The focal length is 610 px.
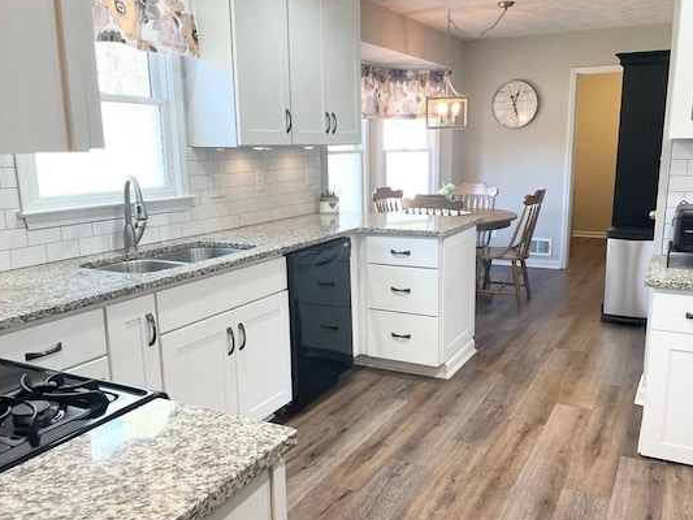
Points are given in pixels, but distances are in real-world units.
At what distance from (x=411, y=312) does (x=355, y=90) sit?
1550 mm

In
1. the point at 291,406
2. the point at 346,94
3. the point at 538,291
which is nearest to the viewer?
the point at 291,406

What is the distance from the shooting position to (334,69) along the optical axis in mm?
3798

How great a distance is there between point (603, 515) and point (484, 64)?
563 cm

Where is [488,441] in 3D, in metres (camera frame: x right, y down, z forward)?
(0.67, 0.86, 2.84)

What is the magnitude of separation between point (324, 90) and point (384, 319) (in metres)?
1.42

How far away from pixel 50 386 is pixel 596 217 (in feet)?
27.9

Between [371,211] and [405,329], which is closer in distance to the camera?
[405,329]

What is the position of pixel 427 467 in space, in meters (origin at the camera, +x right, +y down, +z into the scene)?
(0.35, 0.90, 2.62)

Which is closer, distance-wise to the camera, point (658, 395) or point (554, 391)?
point (658, 395)

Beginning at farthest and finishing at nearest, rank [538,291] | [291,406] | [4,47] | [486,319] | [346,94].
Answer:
[538,291], [486,319], [346,94], [291,406], [4,47]

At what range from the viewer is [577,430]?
2.91 m

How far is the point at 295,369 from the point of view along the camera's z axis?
10.0 feet

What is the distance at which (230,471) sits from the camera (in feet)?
2.92

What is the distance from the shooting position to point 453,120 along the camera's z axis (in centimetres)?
488

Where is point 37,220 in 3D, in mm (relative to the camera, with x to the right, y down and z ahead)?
(-1224, -156, 2447)

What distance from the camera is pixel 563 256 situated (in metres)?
6.71

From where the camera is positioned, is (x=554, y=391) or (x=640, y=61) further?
(x=640, y=61)

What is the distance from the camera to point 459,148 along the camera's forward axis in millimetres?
7023

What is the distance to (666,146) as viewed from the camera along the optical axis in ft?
9.94

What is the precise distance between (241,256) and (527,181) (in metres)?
4.95

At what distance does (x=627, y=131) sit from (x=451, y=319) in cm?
216

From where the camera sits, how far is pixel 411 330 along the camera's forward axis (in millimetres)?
3537
